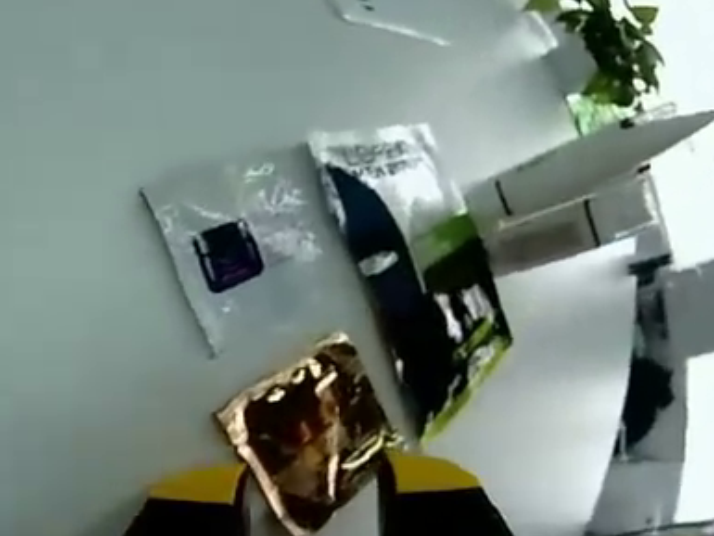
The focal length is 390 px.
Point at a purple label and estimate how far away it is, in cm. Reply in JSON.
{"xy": [236, 251], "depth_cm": 14.0}
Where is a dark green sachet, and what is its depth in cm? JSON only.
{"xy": [420, 279], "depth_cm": 19.1}
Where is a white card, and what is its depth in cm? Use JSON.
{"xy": [375, 0], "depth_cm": 26.2}
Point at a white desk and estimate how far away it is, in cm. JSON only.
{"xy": [561, 371], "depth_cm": 31.2}
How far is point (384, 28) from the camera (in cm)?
25.4
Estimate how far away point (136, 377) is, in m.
0.110
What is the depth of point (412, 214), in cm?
20.1
